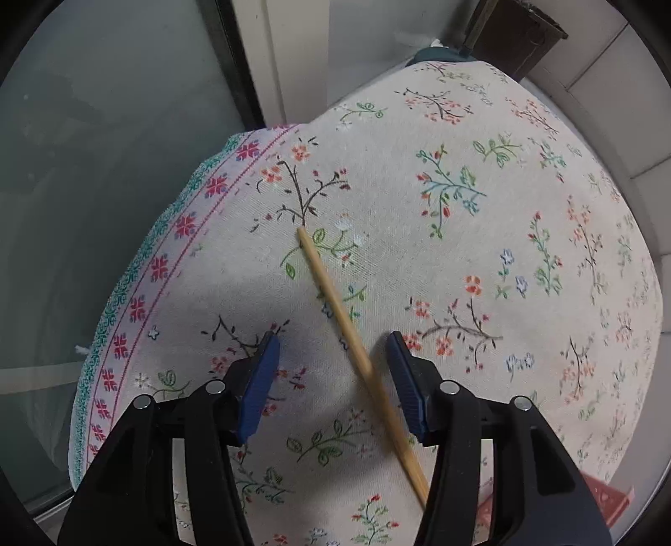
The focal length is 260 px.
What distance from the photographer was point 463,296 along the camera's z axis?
0.131m

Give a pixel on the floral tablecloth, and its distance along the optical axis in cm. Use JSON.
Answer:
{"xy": [420, 235], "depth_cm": 13.4}

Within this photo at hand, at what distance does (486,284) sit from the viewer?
0.132m

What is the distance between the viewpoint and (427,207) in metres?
0.136

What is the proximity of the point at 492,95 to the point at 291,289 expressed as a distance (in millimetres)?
233

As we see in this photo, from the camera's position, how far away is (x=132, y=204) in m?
0.143

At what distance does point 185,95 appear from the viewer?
0.119 m

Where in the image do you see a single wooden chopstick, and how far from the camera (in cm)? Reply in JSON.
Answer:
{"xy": [336, 303], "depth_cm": 12.7}

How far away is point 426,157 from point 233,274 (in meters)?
0.131

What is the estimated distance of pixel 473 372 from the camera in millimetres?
126

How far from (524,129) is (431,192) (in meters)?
0.125

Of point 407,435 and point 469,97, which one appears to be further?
point 469,97

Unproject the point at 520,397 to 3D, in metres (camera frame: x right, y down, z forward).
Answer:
(0.066, 0.044, 0.067)

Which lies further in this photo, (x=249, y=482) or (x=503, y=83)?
(x=503, y=83)

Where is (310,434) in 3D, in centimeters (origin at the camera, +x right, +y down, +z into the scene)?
(-1.3, 8.6, 12.0)

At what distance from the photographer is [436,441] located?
0.067 m

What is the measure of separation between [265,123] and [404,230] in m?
0.143

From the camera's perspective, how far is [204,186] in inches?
5.62
